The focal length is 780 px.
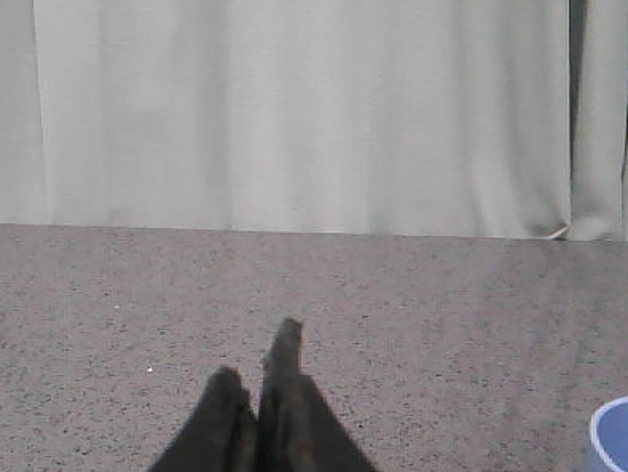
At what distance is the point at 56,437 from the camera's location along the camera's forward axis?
1.496 feet

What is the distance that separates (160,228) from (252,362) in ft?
0.923

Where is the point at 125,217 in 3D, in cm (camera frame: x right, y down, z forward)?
(-19.2, -1.9, 78.5)

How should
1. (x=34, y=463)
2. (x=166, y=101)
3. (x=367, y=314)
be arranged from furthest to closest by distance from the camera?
(x=166, y=101) > (x=367, y=314) > (x=34, y=463)

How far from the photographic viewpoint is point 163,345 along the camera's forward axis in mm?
567

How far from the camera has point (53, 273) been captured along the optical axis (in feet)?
2.205

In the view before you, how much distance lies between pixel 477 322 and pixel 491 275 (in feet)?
0.346

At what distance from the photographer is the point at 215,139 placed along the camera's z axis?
763 millimetres

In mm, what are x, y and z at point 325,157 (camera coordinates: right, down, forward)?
(12, -78, 780)

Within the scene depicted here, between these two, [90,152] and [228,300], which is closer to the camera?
[228,300]

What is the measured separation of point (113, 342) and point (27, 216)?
277mm

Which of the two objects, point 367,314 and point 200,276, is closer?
point 367,314

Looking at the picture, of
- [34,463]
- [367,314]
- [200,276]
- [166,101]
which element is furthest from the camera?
[166,101]

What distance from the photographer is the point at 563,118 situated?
761 millimetres

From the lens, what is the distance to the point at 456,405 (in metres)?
0.513

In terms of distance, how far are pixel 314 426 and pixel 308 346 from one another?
48.0cm

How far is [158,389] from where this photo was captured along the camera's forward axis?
20.09 inches

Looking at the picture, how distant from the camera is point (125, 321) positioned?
1.962 feet

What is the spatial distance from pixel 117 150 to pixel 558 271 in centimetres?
43.2

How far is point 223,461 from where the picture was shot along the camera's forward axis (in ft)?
0.298

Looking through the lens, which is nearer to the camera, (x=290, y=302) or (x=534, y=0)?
(x=290, y=302)

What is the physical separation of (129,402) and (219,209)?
324 millimetres

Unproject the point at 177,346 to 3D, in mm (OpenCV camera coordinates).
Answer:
(-100, 81, 566)
